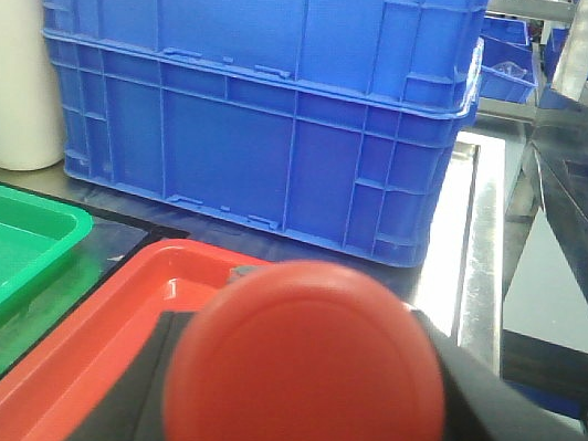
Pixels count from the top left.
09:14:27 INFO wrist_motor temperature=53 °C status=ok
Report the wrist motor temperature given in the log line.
53 °C

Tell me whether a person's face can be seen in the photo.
No, there is no face in view.

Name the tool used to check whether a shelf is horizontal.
A spirit level

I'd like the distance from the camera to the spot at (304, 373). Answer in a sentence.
Measured from the camera, the spot at (304, 373) is 77 millimetres away.

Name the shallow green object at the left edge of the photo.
A plastic tray

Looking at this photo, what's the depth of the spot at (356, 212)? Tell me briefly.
The depth of the spot at (356, 212) is 520 millimetres.

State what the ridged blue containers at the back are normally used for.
Storing and carrying goods

